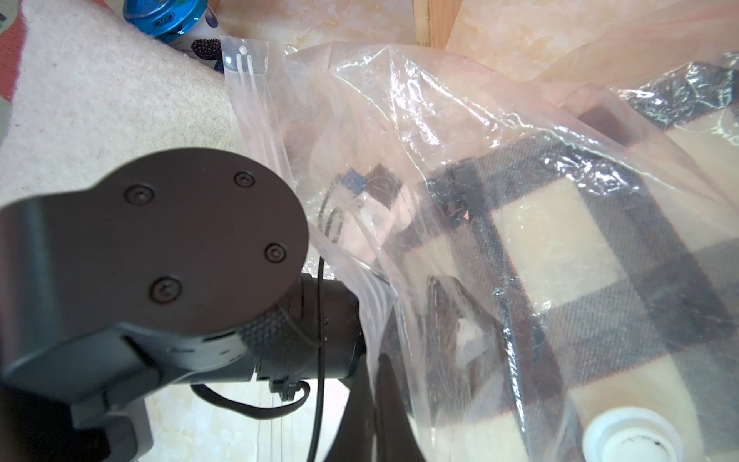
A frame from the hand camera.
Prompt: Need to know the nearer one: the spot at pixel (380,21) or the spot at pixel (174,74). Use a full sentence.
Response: In the comparison between the spot at pixel (380,21) and the spot at pixel (174,74), the closer to the camera is the spot at pixel (174,74).

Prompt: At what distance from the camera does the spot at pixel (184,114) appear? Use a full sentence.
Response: The camera sees the spot at pixel (184,114) at a depth of 24.3 cm.

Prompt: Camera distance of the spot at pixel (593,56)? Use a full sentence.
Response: The estimated depth of the spot at pixel (593,56) from the camera is 27.5 cm.

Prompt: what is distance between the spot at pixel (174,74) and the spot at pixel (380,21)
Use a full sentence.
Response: The distance of the spot at pixel (174,74) from the spot at pixel (380,21) is about 25.4 cm.

